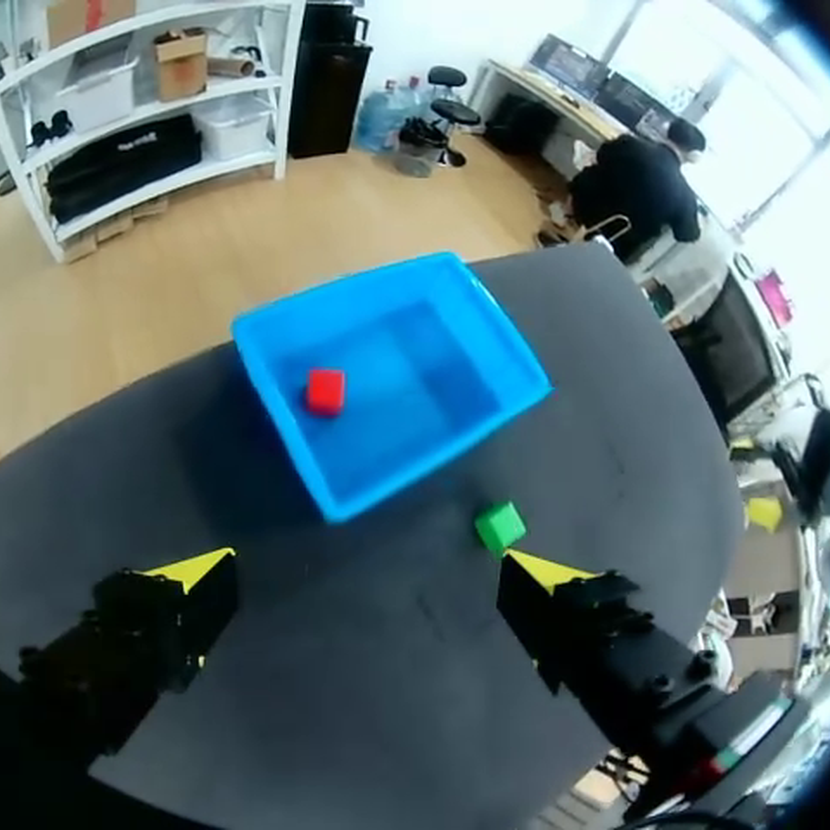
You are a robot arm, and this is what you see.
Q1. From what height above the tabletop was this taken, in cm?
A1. The camera is at 30.1 centimetres.

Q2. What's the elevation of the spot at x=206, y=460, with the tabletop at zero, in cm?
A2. It's 0.0 centimetres up.

